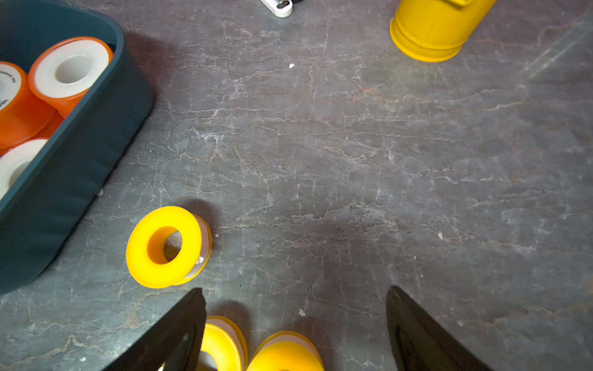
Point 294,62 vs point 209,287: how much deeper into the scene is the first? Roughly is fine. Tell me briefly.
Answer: Roughly 8 cm.
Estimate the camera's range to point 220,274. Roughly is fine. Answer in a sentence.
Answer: I'd say 18 cm.
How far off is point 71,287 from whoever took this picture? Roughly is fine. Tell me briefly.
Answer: Roughly 18 cm from the viewpoint.
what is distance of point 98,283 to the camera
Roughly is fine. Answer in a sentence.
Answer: It's roughly 18 cm from the lens.
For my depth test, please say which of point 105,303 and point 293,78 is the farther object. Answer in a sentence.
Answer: Point 293,78 lies farther out.
